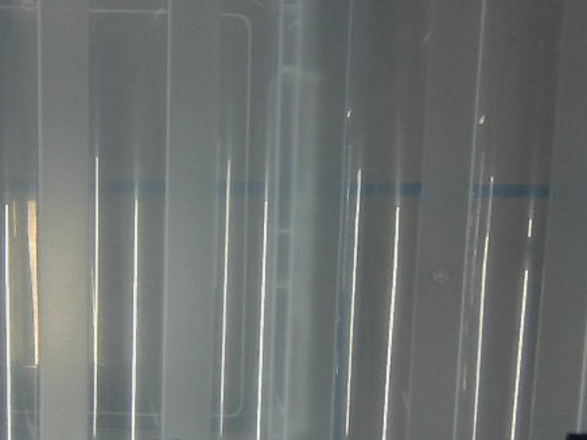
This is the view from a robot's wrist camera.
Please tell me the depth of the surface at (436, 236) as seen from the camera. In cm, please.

~32.1cm

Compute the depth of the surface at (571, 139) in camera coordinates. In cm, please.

~31.6cm

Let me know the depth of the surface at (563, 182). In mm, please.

~318mm

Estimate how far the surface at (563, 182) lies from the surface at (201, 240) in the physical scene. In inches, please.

~7.4in

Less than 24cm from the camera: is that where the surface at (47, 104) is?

no

